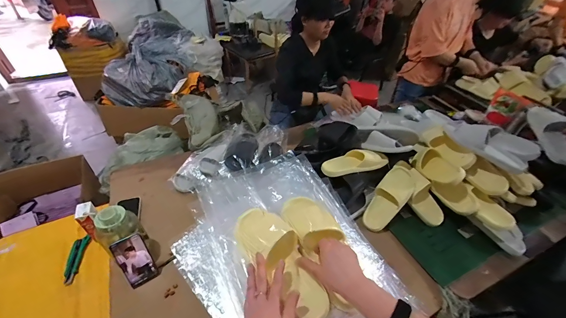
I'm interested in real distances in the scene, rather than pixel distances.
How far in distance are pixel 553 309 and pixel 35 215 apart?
2561 millimetres

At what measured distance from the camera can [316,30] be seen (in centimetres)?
137.9

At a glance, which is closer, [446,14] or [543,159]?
[543,159]

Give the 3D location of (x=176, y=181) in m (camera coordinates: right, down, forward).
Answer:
(-0.429, 0.092, 1.033)

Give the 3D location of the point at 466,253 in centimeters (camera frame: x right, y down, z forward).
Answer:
(64.3, 33.0, 89.8)

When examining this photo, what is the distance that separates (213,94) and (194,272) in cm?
230.0

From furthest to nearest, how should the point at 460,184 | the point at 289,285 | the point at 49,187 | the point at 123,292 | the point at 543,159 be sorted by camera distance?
the point at 49,187, the point at 543,159, the point at 460,184, the point at 123,292, the point at 289,285

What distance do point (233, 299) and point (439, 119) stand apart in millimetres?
1222

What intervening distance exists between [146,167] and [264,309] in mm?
893

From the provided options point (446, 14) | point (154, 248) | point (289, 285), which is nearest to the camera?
point (289, 285)

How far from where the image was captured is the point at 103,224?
26.44 inches

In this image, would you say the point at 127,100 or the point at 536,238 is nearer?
the point at 536,238

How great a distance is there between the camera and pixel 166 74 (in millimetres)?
2153

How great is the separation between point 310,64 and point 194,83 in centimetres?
137.4

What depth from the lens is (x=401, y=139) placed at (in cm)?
112.8

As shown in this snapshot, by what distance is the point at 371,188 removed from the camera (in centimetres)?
94.4

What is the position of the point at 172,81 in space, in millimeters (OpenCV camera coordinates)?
(-950, -663, 2197)

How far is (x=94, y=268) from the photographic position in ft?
2.569

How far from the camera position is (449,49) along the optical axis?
1.684m

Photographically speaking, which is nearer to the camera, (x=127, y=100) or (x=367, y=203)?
(x=367, y=203)

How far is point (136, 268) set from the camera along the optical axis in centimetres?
73.3

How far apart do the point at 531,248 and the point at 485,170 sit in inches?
19.04

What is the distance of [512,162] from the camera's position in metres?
0.873
